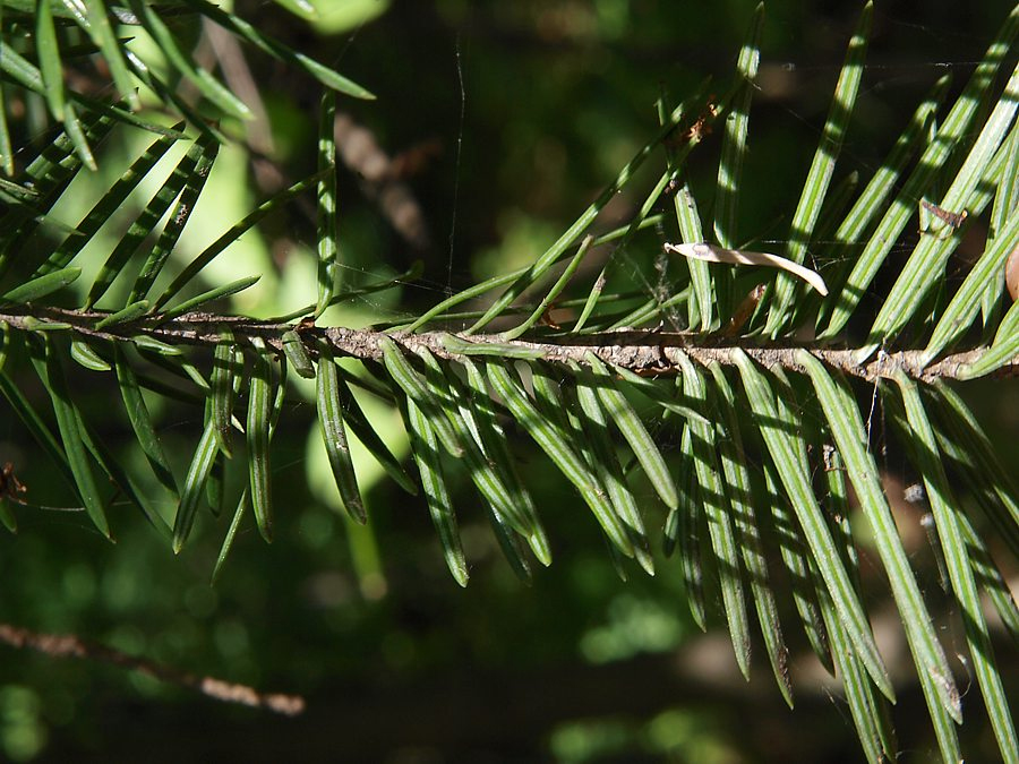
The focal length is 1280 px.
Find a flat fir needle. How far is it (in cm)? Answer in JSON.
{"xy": [748, 259], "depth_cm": 10.1}
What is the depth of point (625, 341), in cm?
10.4
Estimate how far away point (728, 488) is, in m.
0.103
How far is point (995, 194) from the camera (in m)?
0.103
